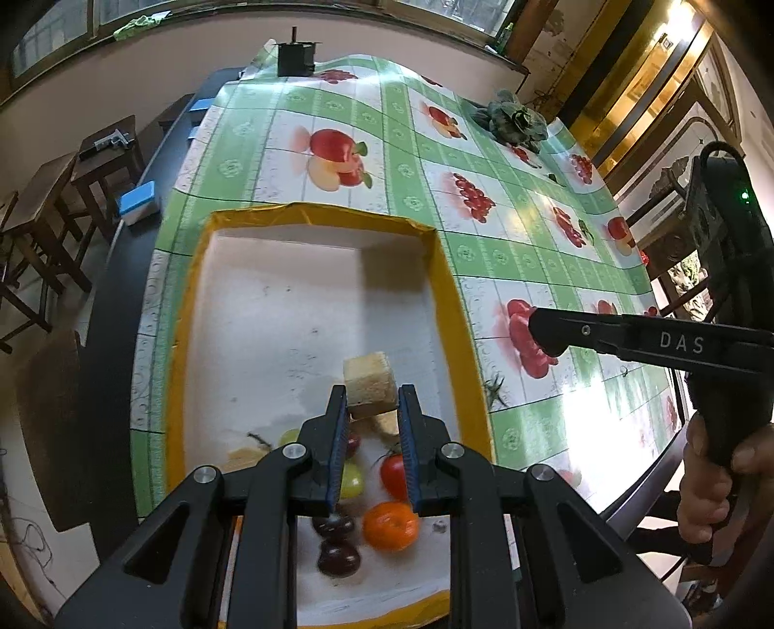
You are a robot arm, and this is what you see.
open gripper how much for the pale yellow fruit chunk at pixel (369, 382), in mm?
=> My estimate is 19 millimetres.
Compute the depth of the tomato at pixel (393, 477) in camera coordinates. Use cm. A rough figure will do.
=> Its depth is about 17 centimetres.
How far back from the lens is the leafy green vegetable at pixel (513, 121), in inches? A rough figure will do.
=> Roughly 18 inches.
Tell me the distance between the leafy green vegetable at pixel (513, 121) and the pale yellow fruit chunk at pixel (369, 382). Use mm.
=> They're about 616 millimetres apart.
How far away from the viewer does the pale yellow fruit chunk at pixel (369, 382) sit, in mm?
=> Maybe 115 millimetres.
